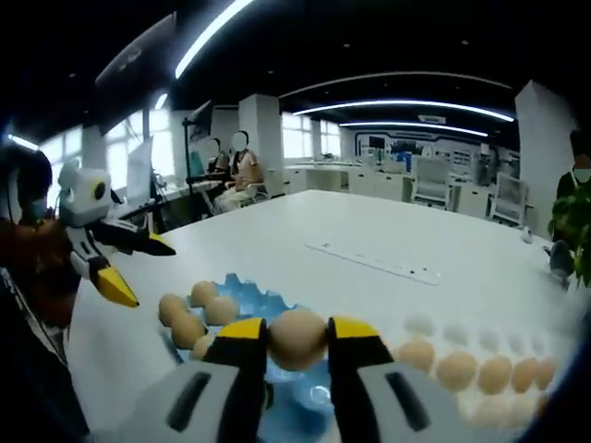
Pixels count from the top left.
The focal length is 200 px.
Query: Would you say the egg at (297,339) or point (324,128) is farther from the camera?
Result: point (324,128)
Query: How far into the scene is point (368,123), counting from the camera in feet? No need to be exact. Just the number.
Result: 18
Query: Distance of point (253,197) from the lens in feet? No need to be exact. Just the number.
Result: 7
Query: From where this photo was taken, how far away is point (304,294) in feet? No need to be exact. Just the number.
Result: 1
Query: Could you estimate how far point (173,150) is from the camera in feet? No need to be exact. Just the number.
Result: 11
